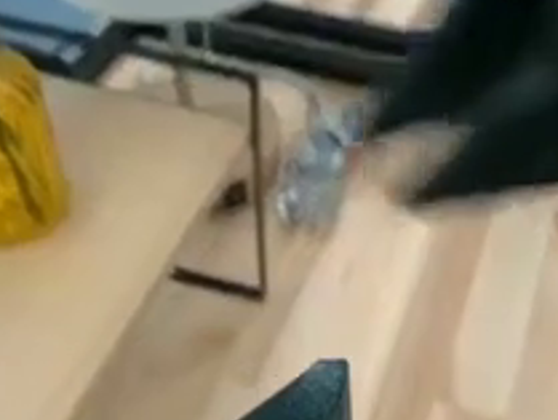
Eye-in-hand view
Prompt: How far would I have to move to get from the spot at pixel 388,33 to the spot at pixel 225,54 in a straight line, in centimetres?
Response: 15.2

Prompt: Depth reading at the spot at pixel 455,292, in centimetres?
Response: 59.7

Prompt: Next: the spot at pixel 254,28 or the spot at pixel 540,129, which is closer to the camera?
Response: spot at pixel 540,129

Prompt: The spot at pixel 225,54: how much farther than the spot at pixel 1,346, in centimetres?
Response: 42.7

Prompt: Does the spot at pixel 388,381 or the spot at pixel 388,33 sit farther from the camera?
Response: spot at pixel 388,33

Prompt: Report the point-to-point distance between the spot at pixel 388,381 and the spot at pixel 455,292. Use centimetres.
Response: 9.1

